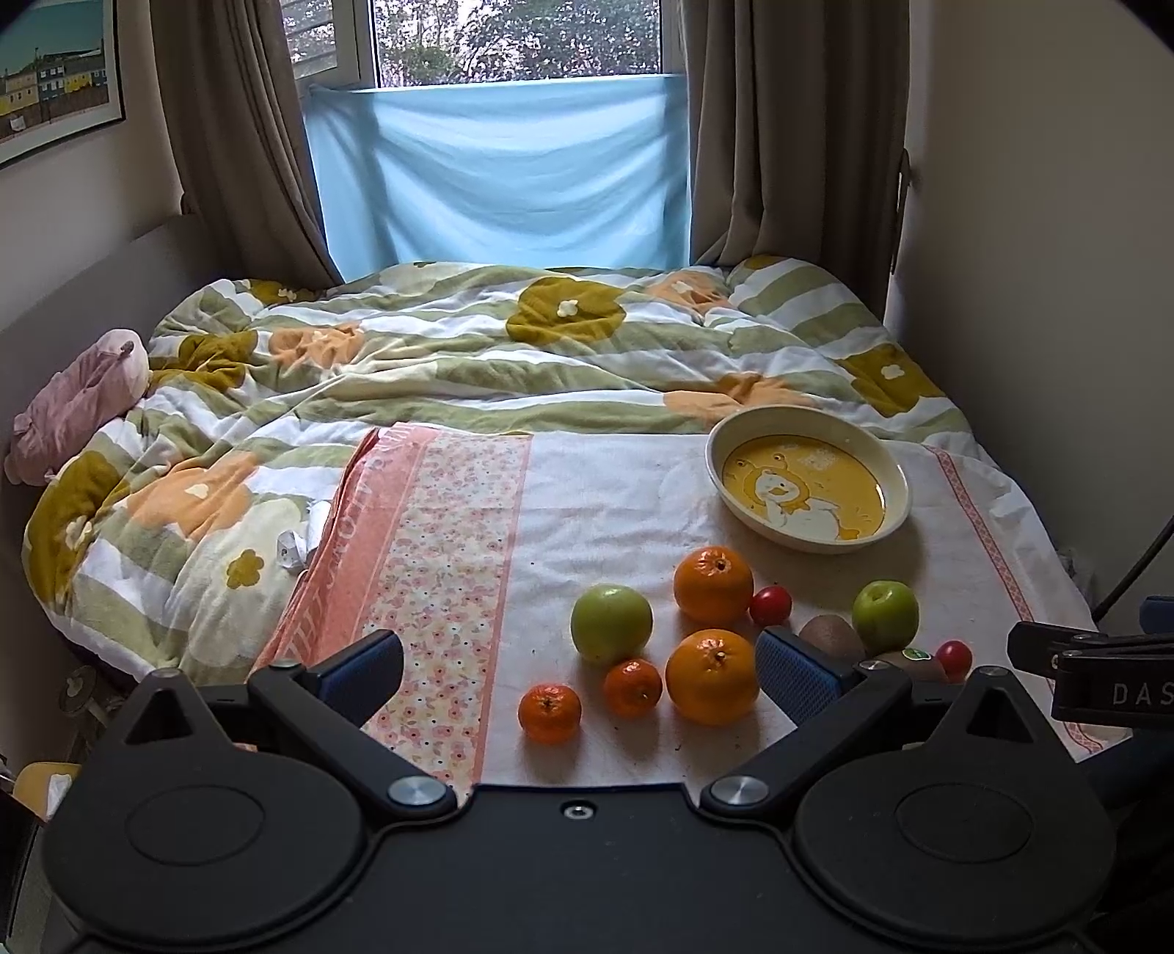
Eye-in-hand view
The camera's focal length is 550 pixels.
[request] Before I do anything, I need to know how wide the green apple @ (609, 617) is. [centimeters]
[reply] around 5.4cm
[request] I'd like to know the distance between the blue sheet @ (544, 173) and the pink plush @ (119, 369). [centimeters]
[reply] around 125.3cm
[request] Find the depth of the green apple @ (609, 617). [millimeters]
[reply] around 346mm
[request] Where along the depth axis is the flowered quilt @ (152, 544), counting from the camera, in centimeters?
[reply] around 66.2cm
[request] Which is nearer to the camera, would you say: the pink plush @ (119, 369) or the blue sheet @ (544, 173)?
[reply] the pink plush
